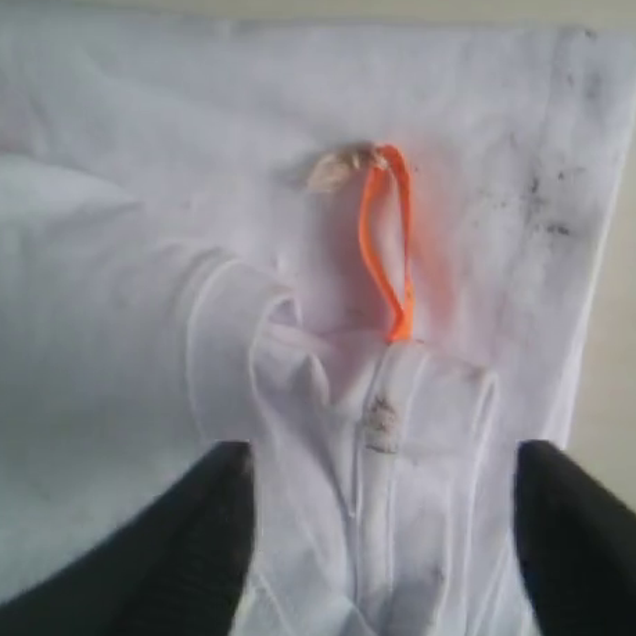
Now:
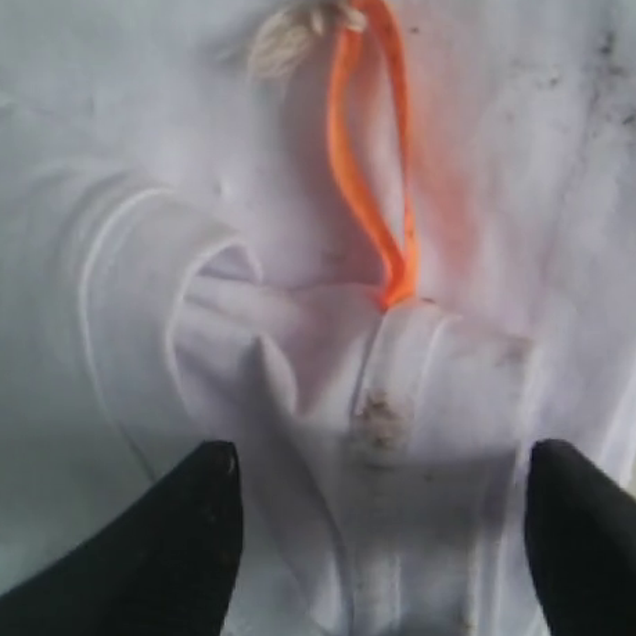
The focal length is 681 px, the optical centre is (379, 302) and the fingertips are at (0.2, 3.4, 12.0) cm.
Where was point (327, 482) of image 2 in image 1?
[343, 466]
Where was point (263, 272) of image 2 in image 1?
[303, 320]
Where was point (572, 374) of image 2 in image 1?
[518, 392]
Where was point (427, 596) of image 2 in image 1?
[413, 556]
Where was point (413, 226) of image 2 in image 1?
[411, 291]
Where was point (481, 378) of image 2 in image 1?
[453, 391]
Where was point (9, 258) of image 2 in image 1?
[135, 301]
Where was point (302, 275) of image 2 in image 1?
[331, 323]
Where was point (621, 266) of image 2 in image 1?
[548, 320]
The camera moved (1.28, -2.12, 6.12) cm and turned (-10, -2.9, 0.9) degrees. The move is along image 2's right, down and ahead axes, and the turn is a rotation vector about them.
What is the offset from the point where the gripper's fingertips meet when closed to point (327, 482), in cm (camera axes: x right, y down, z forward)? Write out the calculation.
Match in image 1: (343, 466)
Lens distortion: small
Corrected for the turn = (343, 466) rotated by (10, 2.9, -0.9) degrees = (380, 344)
Disparity in y = 344 - 482 = -138 px
Pixels from centre = 344 - 302 = 42 px
Depth = (focal length * move down - pixels from centre * move ahead) / disparity = (681 * (-2.12) - 42 * 6.12) / (-138) = (-1443.72 - 257.04) / (-138) = -1700.76 / (-138) = 12.3 cm
Right of the camera = (x - centre x) * depth / focal length = (327 - 379) * 12.3 / 681 = -0.9 cm
Down from the camera = (y - centre y) * depth / focal length = (482 - 302) * 12.3 / 681 = 3.3 cm
From the fingertips = (right, down, depth) - fingertips = (-0.9, 3.3, 12.3) - (0.2, 3.4, 12.0) = (-1.1, -0.1, 0.3) cm
Would the fingertips close on that exact spot? yes
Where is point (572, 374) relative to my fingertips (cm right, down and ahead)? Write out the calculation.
Match in image 1: (518, 392)
Lens distortion: small
Corrected for the turn = (518, 392) rotated by (10, 2.9, -0.9) degrees = (554, 270)
Disparity in y = 270 - 374 = -104 px
Pixels from centre = 270 - 302 = -32 px
Depth = (focal length * move down - pixels from centre * move ahead) / disparity = (681 * (-2.12) - (-32) * 6.12) / (-104) = (-1443.72 - (-195.84)) / (-104) = -1247.88 / (-104) = 12.0 cm
Right of the camera = (x - centre x) * depth / focal length = (572 - 379) * 12.0 / 681 = 3.4 cm
Down from the camera = (y - centre y) * depth / focal length = (374 - 302) * 12.0 / 681 = 1.3 cm
From the fingertips = (right, down, depth) - fingertips = (3.4, 1.3, 12.0) - (0.2, 3.4, 12.0) = (3.2, -2.1, 0.0) cm
Would the fingertips close on that exact spot? no
